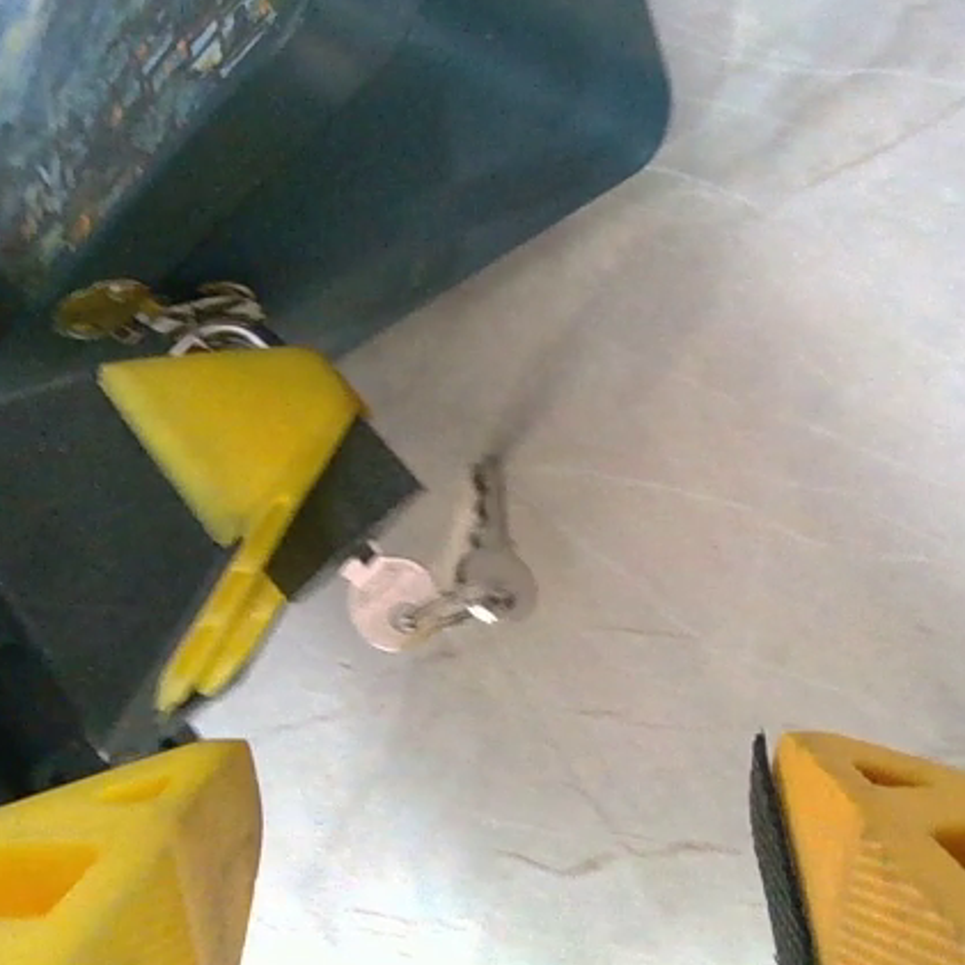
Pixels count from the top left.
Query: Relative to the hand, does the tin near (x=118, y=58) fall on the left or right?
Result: left
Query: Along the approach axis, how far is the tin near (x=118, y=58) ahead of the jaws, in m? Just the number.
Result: 0.080
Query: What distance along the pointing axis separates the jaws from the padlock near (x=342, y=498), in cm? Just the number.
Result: 7.1
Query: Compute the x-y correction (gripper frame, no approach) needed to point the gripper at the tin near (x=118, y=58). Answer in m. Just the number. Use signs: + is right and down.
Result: (-0.059, -0.066)
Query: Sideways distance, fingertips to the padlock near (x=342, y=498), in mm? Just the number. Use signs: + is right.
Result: -29
